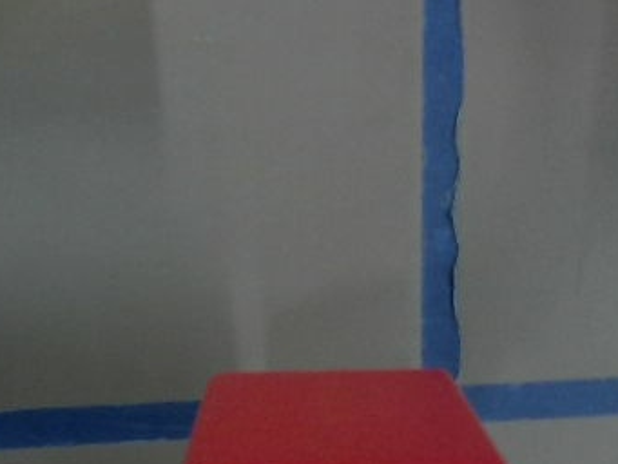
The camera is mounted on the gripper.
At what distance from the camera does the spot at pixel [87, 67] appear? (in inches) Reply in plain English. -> Measured from the camera, the spot at pixel [87, 67] is 7.8in away.
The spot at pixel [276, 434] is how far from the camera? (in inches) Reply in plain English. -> Relative to the camera, the spot at pixel [276, 434] sits at a depth of 5.3in.
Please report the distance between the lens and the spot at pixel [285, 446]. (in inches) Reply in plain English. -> The picture puts the spot at pixel [285, 446] at a depth of 5.1in.
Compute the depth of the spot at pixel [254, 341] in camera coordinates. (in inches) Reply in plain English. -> From where the picture was taken, the spot at pixel [254, 341] is about 8.1in away.
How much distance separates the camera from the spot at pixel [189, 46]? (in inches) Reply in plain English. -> The distance from the camera to the spot at pixel [189, 46] is 7.8in.
